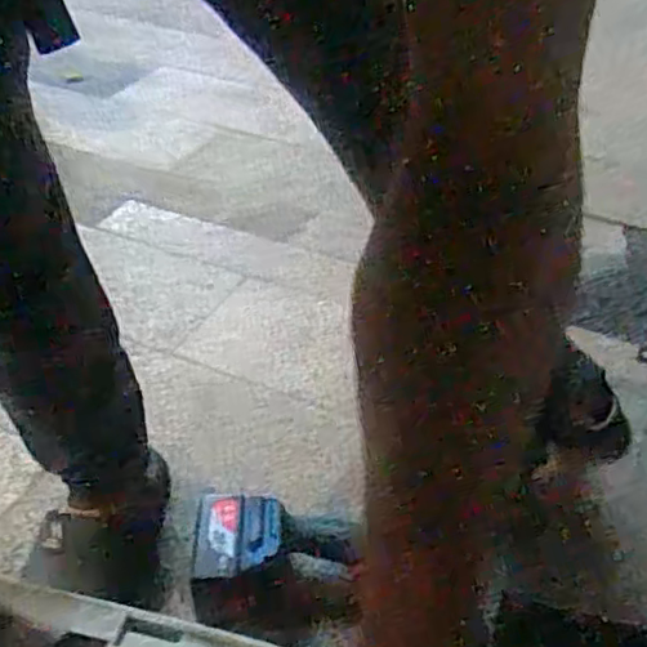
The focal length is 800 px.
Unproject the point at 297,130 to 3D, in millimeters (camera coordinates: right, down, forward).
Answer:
(-48, -353, 1521)

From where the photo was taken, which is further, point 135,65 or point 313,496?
point 135,65

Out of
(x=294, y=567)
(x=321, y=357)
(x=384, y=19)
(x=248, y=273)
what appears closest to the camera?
(x=384, y=19)

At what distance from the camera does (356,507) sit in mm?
860

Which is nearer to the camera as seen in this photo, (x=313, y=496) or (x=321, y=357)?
(x=313, y=496)

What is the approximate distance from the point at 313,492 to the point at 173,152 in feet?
2.706

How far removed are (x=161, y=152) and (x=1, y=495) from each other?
789 millimetres

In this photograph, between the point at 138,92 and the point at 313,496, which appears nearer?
the point at 313,496

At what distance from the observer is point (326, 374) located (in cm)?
101.3

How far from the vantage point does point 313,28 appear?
2.150 ft

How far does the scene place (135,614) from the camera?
461mm

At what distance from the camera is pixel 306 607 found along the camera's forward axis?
76.1cm

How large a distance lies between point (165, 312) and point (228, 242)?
0.171m

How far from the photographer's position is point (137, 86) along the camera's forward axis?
1.597 m

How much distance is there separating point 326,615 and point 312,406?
29.0 centimetres

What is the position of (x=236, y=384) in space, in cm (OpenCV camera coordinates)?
(-11.0, 7.8, 101.1)

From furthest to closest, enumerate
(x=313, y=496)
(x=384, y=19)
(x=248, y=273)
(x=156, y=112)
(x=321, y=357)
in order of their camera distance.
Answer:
1. (x=156, y=112)
2. (x=248, y=273)
3. (x=321, y=357)
4. (x=313, y=496)
5. (x=384, y=19)

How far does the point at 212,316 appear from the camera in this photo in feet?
3.660

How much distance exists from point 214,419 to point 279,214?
553 mm

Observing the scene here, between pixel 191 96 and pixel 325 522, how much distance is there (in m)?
1.030

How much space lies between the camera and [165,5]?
5.622 feet

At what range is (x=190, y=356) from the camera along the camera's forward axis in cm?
105.6

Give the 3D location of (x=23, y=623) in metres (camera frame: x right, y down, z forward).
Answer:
(-0.170, 0.170, 0.446)
